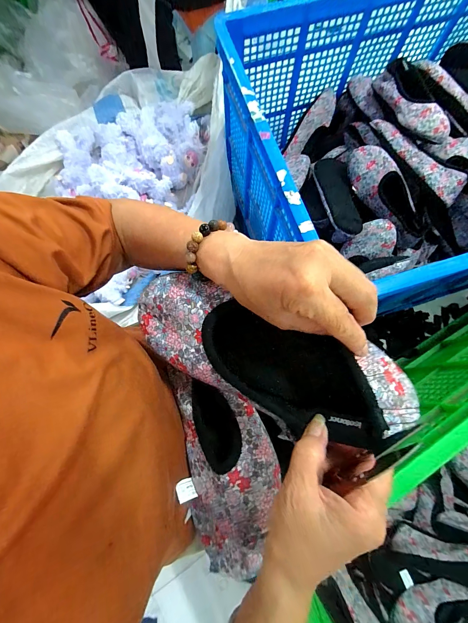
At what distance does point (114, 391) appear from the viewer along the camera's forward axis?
0.23 metres

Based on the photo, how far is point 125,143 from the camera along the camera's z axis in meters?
0.92

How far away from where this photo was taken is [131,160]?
3.034 feet

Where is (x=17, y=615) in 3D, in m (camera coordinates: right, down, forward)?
(-0.113, 0.159, 0.142)

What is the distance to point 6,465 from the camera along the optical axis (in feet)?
0.52

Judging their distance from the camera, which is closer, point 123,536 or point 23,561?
point 23,561

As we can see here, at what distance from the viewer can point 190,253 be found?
229 millimetres

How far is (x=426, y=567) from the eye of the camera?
27.01 inches

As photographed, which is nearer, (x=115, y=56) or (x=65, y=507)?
(x=65, y=507)

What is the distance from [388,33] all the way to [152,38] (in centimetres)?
76.4

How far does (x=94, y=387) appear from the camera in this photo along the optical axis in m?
0.22

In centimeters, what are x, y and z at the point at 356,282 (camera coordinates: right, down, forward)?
(7.9, -1.9, 17.5)

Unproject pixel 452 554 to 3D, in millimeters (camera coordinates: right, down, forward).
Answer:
(523, 585, 652)

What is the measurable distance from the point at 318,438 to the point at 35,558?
0.19 meters

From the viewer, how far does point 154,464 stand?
9.53 inches

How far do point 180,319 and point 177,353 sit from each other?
0.03 metres

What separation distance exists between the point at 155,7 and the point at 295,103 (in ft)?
1.76

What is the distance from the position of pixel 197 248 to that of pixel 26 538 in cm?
21.7

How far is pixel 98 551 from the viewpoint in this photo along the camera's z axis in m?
0.18

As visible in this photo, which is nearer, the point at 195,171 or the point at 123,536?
the point at 123,536

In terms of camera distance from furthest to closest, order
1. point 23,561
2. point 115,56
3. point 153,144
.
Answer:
point 115,56
point 153,144
point 23,561

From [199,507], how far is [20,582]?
0.746 ft

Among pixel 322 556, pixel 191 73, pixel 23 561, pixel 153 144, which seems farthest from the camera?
pixel 191 73
